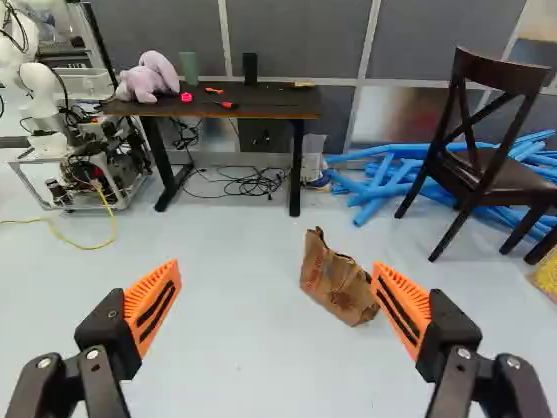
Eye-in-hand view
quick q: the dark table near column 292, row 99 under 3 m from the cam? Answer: Yep.
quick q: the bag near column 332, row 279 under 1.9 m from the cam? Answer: Yep.
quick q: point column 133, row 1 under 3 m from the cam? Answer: Yep.
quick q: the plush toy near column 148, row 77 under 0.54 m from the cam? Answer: Nope.
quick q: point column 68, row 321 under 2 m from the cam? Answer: Yep.
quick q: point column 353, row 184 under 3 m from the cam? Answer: Yep.
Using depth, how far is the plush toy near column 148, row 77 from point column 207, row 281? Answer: Around 1.06 m.
